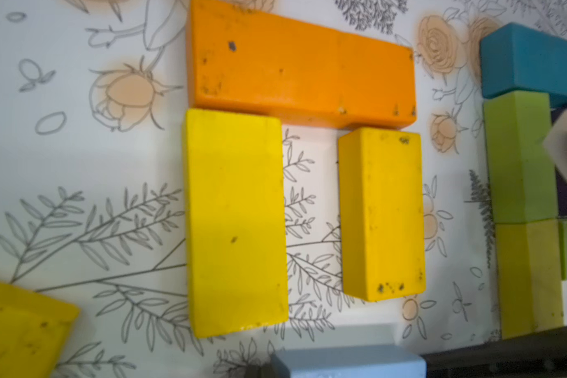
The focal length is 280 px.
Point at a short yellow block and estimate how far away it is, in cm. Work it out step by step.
Location: (383, 214)
Opposite edges: (340, 216), (423, 213)
Apparent size = sqrt((423 - 340)^2 + (216 - 213)^2) = 83 px
Real size ≈ 3.2 cm
Depth = focal length * real size / apparent size = 280 * 3.2 / 83 = 10.8 cm
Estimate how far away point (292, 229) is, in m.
0.105
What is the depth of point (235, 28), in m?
0.083
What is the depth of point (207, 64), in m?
0.080
